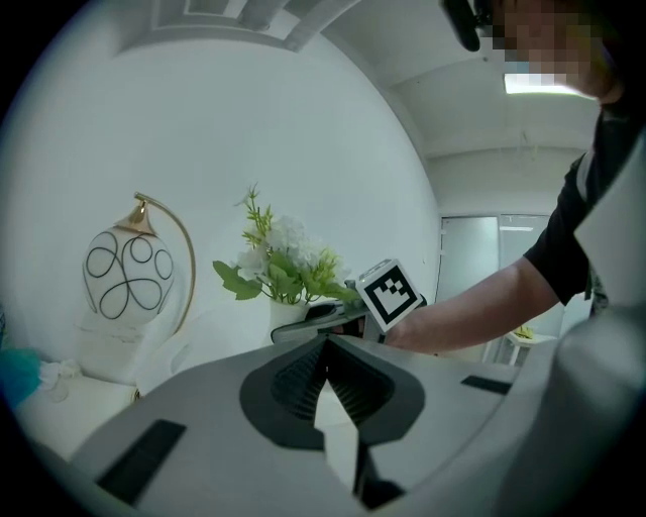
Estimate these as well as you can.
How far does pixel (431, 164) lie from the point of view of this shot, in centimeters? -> About 210.9 cm.
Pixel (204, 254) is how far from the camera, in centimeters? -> About 27.5 cm.
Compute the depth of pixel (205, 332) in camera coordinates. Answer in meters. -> About 0.258 m.
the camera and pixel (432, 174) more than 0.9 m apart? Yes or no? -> Yes.
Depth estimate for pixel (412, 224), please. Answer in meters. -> About 1.111 m.
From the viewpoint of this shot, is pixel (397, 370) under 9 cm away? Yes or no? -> Yes.
